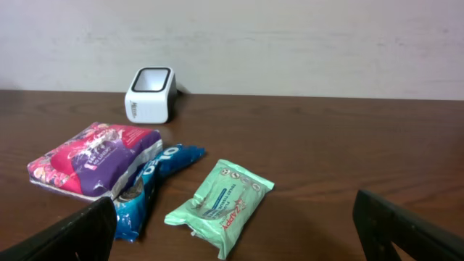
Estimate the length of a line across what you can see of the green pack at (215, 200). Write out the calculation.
Real span ~ 7.0 cm
Endpoints: (198, 189), (245, 220)
Span in the image = sqrt((245 - 198)**2 + (220 - 189)**2) = 56 px
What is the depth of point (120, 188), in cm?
28.9
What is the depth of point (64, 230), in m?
0.070
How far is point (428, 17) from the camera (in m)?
0.483
